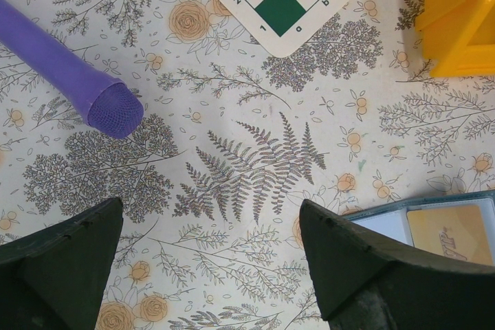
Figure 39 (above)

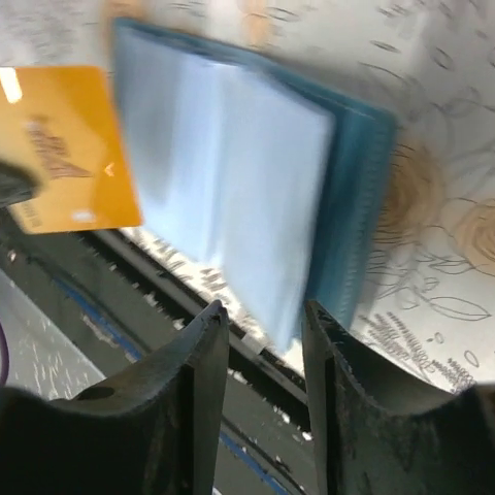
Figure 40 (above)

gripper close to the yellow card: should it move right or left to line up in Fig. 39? right
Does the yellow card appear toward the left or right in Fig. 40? left
